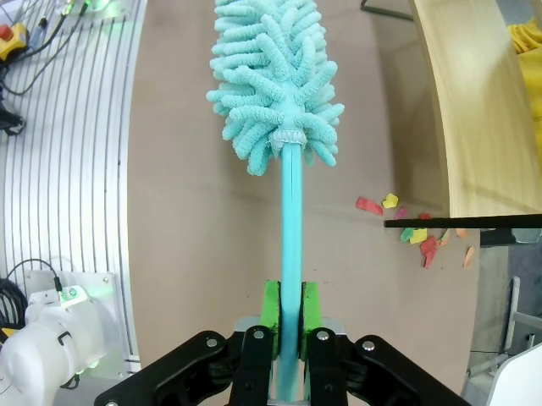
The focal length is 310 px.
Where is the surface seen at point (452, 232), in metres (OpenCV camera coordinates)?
(0.288, 0.031, 0.413)

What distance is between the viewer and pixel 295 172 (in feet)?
0.440

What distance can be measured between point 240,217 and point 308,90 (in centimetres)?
31.1

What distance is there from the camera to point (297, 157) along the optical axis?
0.134 metres

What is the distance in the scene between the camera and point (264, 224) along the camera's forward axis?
430 mm

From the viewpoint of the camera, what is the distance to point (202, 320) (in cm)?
43.1

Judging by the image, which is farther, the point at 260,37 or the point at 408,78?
the point at 408,78

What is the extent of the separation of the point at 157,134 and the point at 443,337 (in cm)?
55.1

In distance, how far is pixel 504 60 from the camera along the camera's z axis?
0.260 m

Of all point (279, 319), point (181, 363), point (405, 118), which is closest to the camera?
point (181, 363)

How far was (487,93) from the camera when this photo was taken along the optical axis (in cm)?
26.0

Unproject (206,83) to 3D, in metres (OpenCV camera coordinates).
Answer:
(-0.089, -0.197, 0.440)

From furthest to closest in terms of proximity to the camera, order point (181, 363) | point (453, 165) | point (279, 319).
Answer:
point (453, 165)
point (279, 319)
point (181, 363)

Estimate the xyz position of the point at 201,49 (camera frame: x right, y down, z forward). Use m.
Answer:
(-0.101, -0.260, 0.443)

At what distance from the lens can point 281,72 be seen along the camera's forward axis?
13.4cm

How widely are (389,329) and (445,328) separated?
10.0cm

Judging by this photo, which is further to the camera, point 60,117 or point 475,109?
point 60,117

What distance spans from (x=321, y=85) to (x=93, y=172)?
19.88 inches

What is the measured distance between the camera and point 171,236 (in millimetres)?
438

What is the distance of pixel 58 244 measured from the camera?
0.517 m

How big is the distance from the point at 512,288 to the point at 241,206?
1.461 meters

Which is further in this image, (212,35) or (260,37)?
(212,35)

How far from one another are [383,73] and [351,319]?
1.241ft
